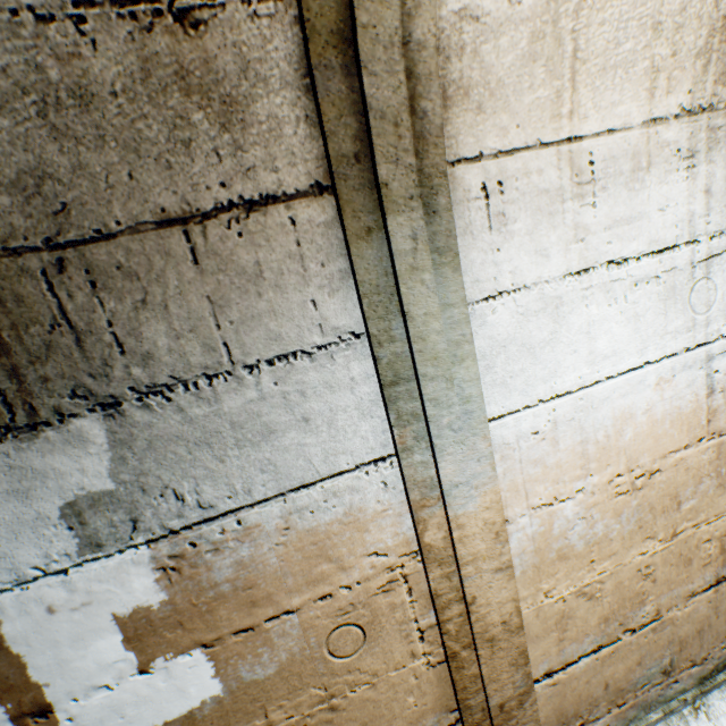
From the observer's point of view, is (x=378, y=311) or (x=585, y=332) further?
(x=585, y=332)

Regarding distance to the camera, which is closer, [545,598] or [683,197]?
[683,197]

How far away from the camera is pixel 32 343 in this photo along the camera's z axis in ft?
2.38

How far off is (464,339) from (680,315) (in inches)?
29.7

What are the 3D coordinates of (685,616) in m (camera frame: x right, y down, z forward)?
(1.23, 0.96, 1.38)

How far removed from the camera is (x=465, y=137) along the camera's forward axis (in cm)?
84

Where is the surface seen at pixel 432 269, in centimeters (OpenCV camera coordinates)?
(17, -22, 86)

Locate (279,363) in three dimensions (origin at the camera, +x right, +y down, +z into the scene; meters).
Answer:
(-0.20, 0.00, 0.85)

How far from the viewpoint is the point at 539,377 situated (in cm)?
103

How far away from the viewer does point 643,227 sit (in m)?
1.03

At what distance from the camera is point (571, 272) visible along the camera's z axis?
1000 millimetres

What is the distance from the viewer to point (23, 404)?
743 mm

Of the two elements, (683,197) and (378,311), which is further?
(683,197)

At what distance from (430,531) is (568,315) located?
713 millimetres

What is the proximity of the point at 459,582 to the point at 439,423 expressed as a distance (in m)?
0.50

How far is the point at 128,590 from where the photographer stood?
0.86 metres

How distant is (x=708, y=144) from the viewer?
1.02 metres

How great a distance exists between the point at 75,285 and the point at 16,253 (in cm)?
10

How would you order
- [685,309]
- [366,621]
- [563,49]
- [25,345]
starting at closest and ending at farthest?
[25,345]
[563,49]
[366,621]
[685,309]

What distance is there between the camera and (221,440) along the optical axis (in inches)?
33.5

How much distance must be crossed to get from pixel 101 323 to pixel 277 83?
595mm

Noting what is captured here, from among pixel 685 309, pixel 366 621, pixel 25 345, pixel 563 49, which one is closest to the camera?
pixel 25 345

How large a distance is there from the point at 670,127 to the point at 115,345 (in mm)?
1495
